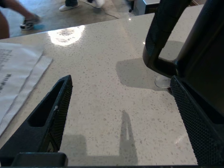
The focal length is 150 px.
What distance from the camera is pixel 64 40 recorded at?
0.347m

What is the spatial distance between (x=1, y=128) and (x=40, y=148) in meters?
0.209

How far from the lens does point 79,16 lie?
1816 millimetres

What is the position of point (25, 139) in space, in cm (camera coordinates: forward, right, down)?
(6.9, -4.1, 2.6)

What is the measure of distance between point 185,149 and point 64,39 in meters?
0.322

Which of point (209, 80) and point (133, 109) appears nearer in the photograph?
point (209, 80)

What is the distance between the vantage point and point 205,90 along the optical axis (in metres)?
0.210

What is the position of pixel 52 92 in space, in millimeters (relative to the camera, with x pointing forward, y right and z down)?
(101, -41, 6)

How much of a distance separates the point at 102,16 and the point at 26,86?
172.8cm

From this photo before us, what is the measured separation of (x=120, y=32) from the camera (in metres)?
0.360

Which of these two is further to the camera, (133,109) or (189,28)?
(189,28)

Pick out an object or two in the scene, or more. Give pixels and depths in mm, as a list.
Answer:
- handle (159, 39): 172 mm

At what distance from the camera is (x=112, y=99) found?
0.842 feet

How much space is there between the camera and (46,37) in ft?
1.164

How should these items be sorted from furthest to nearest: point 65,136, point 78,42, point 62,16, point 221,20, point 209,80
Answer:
1. point 62,16
2. point 78,42
3. point 65,136
4. point 209,80
5. point 221,20

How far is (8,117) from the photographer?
23.1 centimetres

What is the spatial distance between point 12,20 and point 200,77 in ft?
7.482

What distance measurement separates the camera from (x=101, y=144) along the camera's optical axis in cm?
21.4
